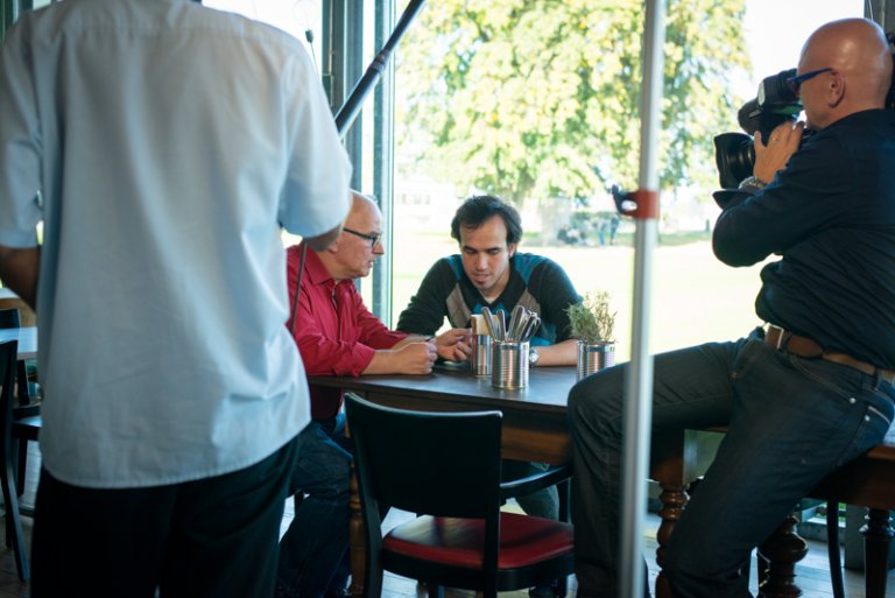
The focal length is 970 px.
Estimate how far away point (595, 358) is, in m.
2.385
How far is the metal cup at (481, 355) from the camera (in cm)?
253.9
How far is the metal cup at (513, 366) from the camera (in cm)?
235.4
